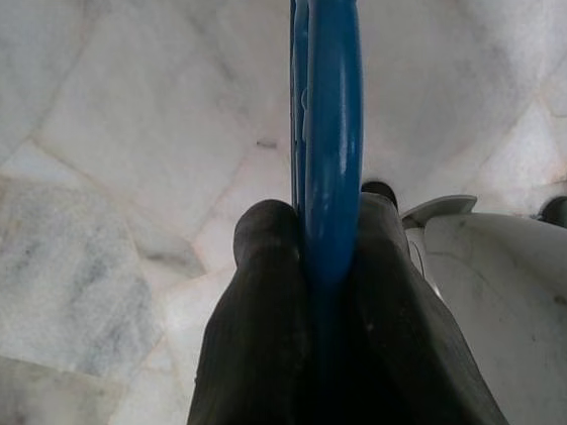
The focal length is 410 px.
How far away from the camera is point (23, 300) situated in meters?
0.681

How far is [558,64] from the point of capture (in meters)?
0.571

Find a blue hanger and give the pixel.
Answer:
(332, 111)

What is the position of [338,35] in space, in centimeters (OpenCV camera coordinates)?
(0.9, -2.8, 6.3)

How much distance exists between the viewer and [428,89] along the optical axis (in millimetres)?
586

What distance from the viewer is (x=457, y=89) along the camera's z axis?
583mm

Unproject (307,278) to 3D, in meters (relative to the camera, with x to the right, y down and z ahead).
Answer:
(0.004, 0.011, 0.070)

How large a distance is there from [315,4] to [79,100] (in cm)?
67.0

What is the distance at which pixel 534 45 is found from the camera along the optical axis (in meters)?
0.570

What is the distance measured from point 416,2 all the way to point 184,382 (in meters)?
0.692

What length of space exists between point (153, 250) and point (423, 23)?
0.536 metres

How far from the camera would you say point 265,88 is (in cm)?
60.4

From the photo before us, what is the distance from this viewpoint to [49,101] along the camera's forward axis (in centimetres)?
63.5

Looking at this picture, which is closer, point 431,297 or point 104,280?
point 431,297

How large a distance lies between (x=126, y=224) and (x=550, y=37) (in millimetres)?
691

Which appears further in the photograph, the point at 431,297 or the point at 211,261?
the point at 211,261

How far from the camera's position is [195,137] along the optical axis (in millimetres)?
625
